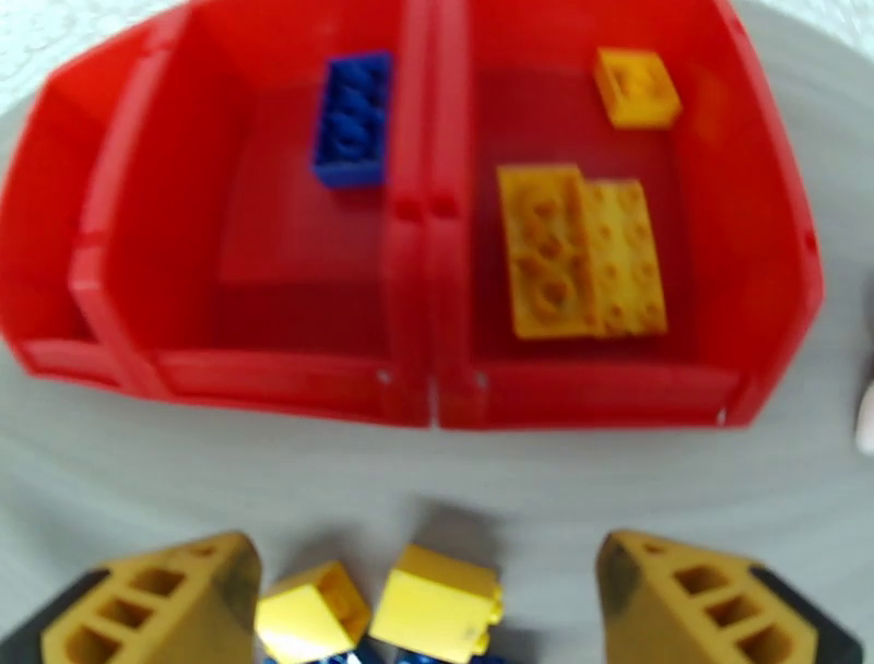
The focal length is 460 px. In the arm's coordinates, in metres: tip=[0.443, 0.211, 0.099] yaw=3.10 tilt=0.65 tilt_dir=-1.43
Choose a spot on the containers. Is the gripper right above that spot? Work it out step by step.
Containers: at (430, 400)
Spot straight below the gripper: (468, 492)
Error right in the picture ≈ -0.009 m
Error up in the picture ≈ 0.037 m
Picture right, in the arm's axes = (cos(yaw), sin(yaw)) = (cos(3.10), sin(3.10)) = (-0.999, 0.042)
Picture up, in the arm's axes = (-sin(yaw), cos(yaw)) = (-0.042, -0.999)
Move = error right × picture right + error up × picture up = -0.009 × (-0.999, 0.042) + 0.037 × (-0.042, -0.999) = (0.007, -0.037) m
New position = tip + move = (0.443, 0.211) + (0.007, -0.037) = (0.450, 0.174) m
Distance to move = √(0.007² + (-0.037)²) = 0.038 m
Lined up (within 0.02 m)? 0.038 ≥ 0.02, so no
